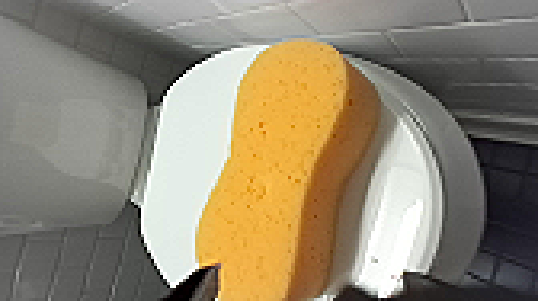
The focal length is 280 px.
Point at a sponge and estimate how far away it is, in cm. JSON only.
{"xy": [305, 113], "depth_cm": 21.4}
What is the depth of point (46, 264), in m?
0.695
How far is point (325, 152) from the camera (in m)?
0.202
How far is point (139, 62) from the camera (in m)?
0.735
